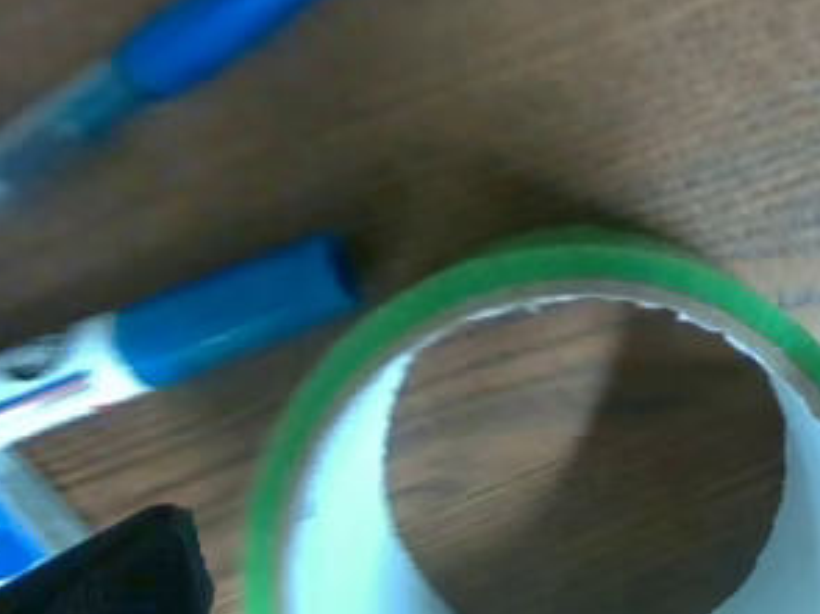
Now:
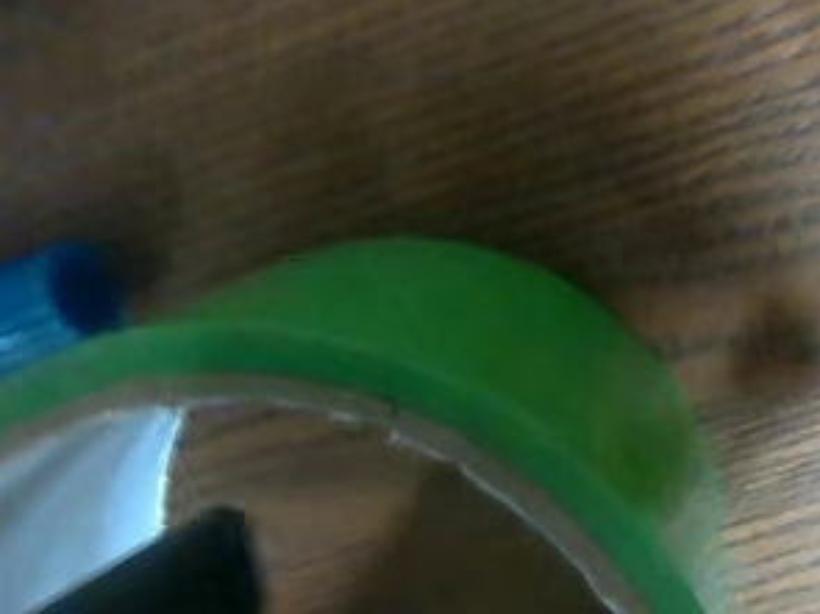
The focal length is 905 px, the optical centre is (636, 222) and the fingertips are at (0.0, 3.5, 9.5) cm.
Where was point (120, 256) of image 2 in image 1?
[359, 246]
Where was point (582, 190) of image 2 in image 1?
[715, 187]
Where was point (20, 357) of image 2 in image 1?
[297, 320]
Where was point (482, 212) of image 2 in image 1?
[642, 204]
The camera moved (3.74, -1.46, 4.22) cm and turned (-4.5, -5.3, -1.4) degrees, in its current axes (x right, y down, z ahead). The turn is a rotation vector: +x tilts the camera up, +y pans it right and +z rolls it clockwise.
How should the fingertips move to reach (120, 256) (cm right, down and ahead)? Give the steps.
In image 1: (359, 246)
Lens distortion: small
With the camera's turn undone = (359, 246) rotated by (4.5, 5.3, 1.4) degrees = (448, 169)
Disparity in x = 448 - 120 = 328 px
Pixels from centre = 448 - 636 = -188 px
Depth = (focal length * move right - pixels from centre * move ahead) / disparity = (905 * 3.74 - (-188) * 4.22) / 328 = (3384.7 - (-793.36)) / 328 = 4178.06 / 328 = 12.7 cm
Right of the camera = (x - centre x) * depth / focal length = (120 - 636) * 12.7 / 905 = -7.2 cm
Down from the camera = (y - centre y) * depth / focal length = (256 - 222) * 12.7 / 905 = 0.5 cm
From the fingertips = (right, down, depth) - fingertips = (-7.2, 0.5, 12.7) - (0.0, 3.5, 9.5) = (-7.2, -3.0, 3.2) cm
Would closing now pinch that exact spot? no
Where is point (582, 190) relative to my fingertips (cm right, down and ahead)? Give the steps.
In image 1: (715, 187)
Lens distortion: small
With the camera's turn undone = (715, 187) rotated by (4.5, 5.3, 1.4) degrees = (803, 118)
Disparity in x = 803 - 582 = 221 px
Pixels from centre = 803 - 636 = 167 px
Depth = (focal length * move right - pixels from centre * move ahead) / disparity = (905 * 3.74 - 167 * 4.22) / 221 = (3384.7 - 704.74) / 221 = 2679.96 / 221 = 12.1 cm
Right of the camera = (x - centre x) * depth / focal length = (582 - 636) * 12.1 / 905 = -0.7 cm
Down from the camera = (y - centre y) * depth / focal length = (190 - 222) * 12.1 / 905 = -0.4 cm
From the fingertips = (right, down, depth) - fingertips = (-0.7, -0.4, 12.1) - (0.0, 3.5, 9.5) = (-0.7, -3.9, 2.6) cm
Would closing now pinch that exact spot? no
